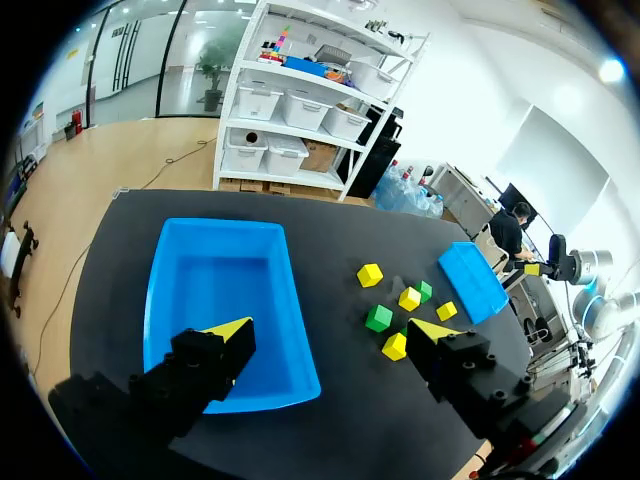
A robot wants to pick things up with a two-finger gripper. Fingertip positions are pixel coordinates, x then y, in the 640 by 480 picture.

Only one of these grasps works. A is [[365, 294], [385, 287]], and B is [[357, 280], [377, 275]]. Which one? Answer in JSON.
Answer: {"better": "B", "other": "misses"}

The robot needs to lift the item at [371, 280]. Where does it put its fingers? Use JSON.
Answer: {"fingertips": [[357, 267], [377, 289]]}

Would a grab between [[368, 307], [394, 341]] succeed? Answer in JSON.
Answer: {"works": false, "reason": "blocked"}

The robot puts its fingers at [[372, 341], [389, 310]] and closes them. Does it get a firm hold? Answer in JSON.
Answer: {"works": true}

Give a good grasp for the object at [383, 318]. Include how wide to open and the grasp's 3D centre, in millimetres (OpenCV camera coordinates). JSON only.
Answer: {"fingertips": [[356, 318], [392, 326]], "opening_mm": 72, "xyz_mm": [75, 128, 322]}

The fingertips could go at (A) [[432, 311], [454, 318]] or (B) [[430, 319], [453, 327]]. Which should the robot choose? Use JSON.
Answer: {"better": "A", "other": "misses"}

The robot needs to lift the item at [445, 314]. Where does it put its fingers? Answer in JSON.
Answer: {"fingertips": [[437, 303], [449, 322]]}

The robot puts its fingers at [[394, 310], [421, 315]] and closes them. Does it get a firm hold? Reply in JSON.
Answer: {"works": false, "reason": "slips"}

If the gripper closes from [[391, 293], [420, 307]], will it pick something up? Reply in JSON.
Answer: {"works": true}

